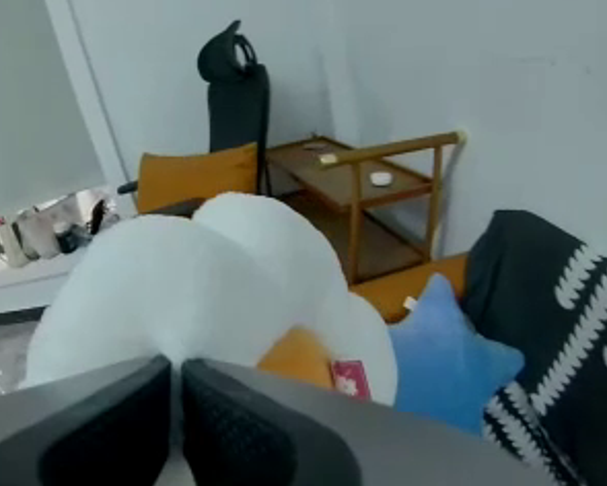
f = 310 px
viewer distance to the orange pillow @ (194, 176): 80.6 cm.
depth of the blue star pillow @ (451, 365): 49.7 cm.
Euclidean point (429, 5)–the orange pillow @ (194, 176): 72.7 cm.
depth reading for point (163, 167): 88.6 cm.
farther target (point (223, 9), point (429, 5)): Point (223, 9).
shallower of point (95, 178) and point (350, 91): Point (350, 91).
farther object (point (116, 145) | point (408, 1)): Point (116, 145).
